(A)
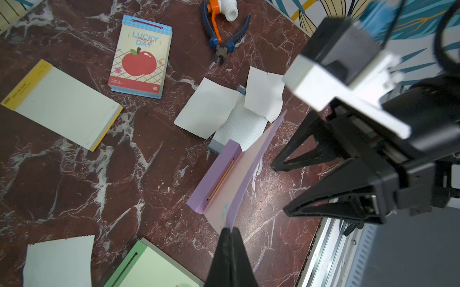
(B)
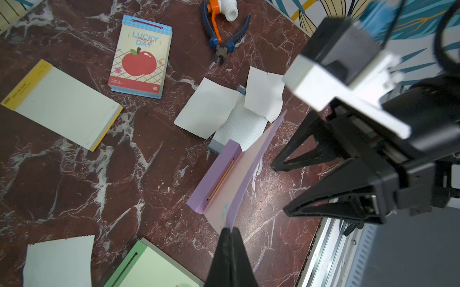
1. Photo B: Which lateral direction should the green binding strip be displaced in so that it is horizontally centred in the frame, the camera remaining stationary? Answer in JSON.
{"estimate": "right"}
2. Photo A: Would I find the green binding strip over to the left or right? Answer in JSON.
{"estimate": "left"}
